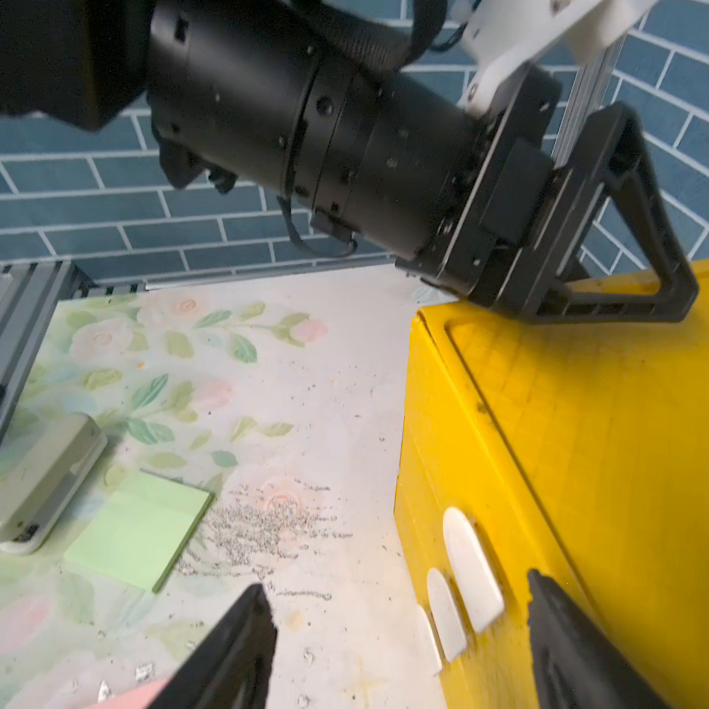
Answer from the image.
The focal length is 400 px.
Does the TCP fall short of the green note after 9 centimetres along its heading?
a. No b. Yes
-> b
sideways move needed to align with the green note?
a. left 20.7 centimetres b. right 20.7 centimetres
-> a
